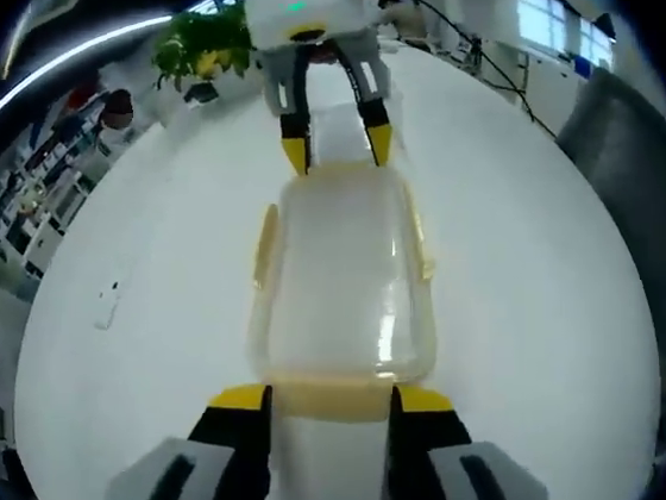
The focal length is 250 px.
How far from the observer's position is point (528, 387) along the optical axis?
0.097 meters

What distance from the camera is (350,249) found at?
16.0 centimetres

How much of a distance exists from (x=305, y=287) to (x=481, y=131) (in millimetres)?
290

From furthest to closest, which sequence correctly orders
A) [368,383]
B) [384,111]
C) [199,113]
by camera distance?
[199,113] > [384,111] > [368,383]

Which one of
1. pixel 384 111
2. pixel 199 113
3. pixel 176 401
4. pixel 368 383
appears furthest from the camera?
pixel 199 113

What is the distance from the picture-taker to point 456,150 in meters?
0.233

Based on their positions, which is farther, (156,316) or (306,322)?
(156,316)

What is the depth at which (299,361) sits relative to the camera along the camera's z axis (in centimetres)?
12.2

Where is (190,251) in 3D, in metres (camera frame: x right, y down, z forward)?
(-0.136, -0.001, 0.214)

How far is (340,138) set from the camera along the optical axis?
0.281 metres

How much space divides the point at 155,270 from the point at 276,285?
0.158 m

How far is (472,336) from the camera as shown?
125 mm

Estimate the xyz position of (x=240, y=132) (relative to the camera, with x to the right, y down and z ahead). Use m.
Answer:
(-0.151, -0.197, 0.366)

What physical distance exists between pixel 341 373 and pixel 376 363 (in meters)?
0.018

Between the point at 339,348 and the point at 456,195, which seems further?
the point at 456,195

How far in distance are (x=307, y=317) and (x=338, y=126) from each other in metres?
0.260

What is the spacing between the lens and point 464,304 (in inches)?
5.45

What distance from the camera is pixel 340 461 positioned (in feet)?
0.320

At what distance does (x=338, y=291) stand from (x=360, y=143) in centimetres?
19.1

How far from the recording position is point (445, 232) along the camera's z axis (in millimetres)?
173

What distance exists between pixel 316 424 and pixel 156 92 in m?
0.878

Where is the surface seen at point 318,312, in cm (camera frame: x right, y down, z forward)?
(-0.8, 3.5, 13.8)

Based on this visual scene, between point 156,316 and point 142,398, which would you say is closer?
point 142,398
